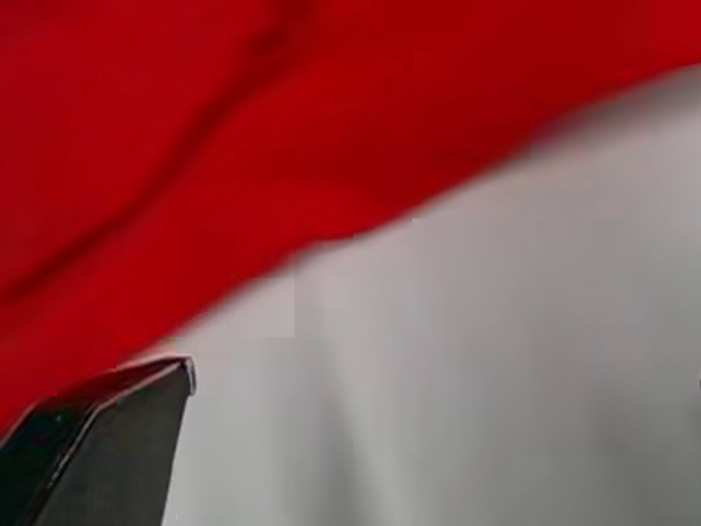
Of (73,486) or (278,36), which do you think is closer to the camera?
(73,486)

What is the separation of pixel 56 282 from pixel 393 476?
118 mm

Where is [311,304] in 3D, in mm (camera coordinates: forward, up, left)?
(180, -10, 9)

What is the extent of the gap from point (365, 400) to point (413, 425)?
0.014 m

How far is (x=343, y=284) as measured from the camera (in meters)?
0.176

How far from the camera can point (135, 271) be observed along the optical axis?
20.8cm

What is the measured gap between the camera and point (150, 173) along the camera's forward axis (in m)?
0.213

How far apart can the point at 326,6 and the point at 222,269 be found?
7.3cm

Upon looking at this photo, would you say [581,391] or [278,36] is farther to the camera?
[278,36]

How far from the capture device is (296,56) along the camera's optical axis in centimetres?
19.5

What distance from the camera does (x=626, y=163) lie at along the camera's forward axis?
140 millimetres

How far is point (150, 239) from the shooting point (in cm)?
20.8

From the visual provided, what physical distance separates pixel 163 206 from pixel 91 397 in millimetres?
135

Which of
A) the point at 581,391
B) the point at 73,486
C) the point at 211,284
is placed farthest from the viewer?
the point at 211,284

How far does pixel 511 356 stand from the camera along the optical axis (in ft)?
0.482

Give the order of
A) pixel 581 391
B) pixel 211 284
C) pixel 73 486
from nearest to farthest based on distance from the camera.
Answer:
pixel 73 486 → pixel 581 391 → pixel 211 284

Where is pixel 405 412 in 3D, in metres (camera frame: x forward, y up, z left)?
(0.160, -0.032, -0.012)

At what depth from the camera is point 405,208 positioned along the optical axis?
0.172m

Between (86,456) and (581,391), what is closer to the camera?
(86,456)

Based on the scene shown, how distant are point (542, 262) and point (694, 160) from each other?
3.4 cm

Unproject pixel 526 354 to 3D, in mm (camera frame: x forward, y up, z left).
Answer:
(145, -18, -35)

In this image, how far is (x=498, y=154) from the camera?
0.523ft

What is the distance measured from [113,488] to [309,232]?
0.113 meters
